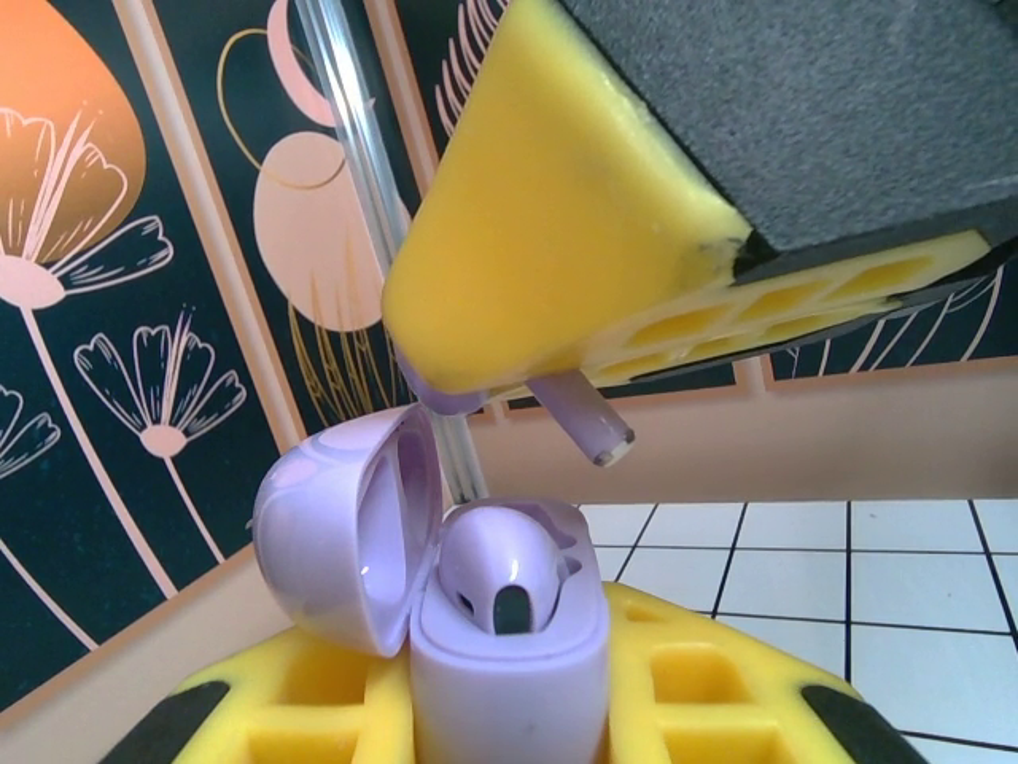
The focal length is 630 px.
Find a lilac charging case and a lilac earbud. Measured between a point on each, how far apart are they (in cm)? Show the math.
Lilac charging case: at (352, 526), depth ≈ 6.2 cm
Lilac earbud: at (503, 569), depth ≈ 6.3 cm
Gap across the image ≈ 1.6 cm
Depth gap = 6.3 − 6.2 = 0.1 cm
Distance = √(gap across the image² + depth gap²) = √(1.6² + 0.1²) = 1.6 cm
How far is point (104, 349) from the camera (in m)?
0.548
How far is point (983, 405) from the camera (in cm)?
61.3
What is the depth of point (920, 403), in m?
0.639
